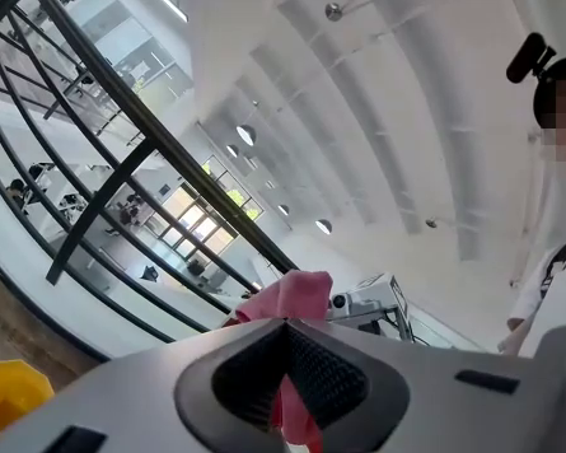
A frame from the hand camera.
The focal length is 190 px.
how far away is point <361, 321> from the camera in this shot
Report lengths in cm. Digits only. 17.7
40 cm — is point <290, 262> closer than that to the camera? nope
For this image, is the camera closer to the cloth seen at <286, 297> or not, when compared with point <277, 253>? yep
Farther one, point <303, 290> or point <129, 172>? point <129, 172>
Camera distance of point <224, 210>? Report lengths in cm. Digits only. 76.8
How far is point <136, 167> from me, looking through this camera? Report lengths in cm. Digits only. 61.6
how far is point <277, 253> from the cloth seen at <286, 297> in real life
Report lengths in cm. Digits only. 78.5
